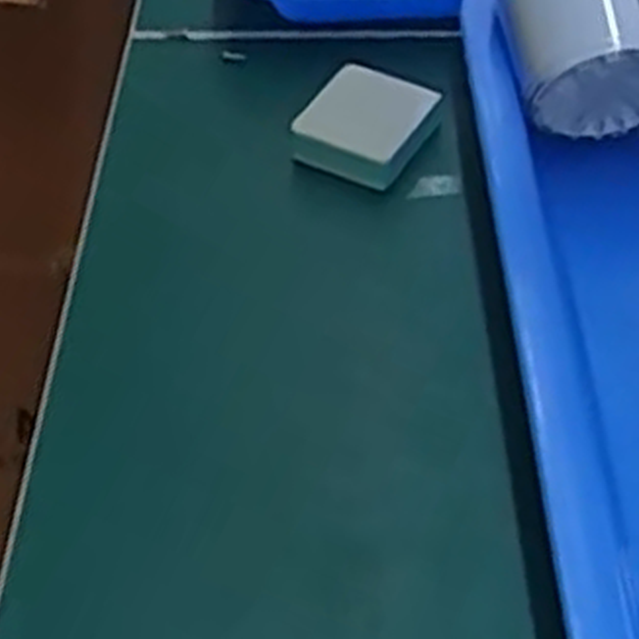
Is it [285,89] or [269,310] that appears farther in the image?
[285,89]

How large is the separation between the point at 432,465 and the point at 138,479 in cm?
8.1

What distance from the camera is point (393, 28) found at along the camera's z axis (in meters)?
0.44

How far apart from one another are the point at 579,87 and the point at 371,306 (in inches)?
3.90

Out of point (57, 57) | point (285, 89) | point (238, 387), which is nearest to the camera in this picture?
point (238, 387)

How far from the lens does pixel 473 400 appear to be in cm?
33.1

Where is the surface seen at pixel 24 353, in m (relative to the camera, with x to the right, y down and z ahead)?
(-0.188, 0.021, 0.777)

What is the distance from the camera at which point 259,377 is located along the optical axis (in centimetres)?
35.8

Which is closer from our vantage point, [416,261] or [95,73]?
[416,261]

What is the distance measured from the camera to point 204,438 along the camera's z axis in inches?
13.53

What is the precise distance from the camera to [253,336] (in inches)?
14.63

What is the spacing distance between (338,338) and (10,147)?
43.0 centimetres

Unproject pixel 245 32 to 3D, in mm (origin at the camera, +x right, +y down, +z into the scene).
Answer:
(-28, -108, 436)

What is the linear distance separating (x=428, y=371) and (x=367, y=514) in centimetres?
5.0

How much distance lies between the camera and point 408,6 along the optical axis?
0.43 m

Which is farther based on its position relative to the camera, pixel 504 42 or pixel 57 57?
pixel 57 57

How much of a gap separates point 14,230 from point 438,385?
18.75 inches

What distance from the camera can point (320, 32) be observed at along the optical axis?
433mm

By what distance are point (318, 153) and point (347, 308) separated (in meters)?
0.06

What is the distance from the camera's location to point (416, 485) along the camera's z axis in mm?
317

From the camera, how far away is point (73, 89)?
69.6cm

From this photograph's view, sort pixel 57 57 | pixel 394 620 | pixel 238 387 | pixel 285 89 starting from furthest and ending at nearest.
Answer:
1. pixel 57 57
2. pixel 285 89
3. pixel 238 387
4. pixel 394 620

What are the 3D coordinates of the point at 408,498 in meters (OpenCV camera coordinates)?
(0.024, 0.047, 0.315)
